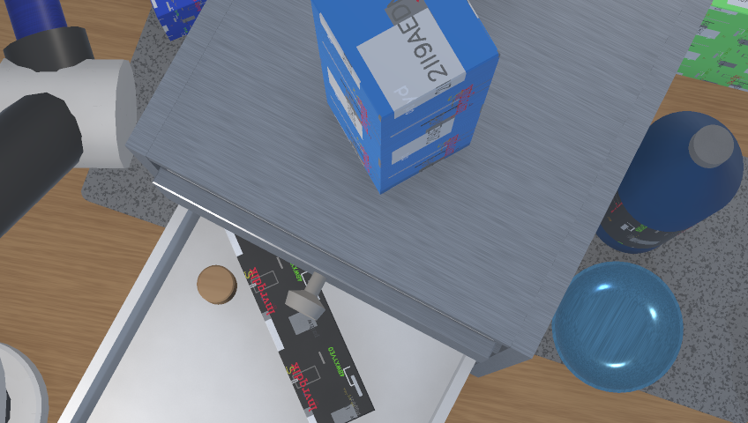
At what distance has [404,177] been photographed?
81.4 cm

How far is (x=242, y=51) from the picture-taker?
842mm

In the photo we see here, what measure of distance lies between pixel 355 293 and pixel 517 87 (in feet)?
0.57

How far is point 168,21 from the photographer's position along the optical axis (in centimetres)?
124.5

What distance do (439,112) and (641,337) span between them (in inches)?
25.20

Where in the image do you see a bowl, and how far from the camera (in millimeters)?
(617, 327), 1251 millimeters

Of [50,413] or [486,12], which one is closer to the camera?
[486,12]

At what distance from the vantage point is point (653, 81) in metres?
0.84

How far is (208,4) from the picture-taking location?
84.7 cm

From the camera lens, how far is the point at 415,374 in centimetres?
97.7

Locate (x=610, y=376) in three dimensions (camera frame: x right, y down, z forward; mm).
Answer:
(225, 157, 1236)

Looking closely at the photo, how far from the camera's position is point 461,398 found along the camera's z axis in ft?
4.09

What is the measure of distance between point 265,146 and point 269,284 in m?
0.15

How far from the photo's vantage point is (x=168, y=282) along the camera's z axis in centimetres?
98.8

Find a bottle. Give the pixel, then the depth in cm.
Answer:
(673, 181), 101.1 cm

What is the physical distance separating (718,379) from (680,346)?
0.06 m

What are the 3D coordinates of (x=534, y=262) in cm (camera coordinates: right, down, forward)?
(10.2, 3.2, 82.1)

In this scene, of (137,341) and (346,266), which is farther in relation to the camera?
(137,341)

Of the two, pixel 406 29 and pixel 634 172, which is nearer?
pixel 406 29
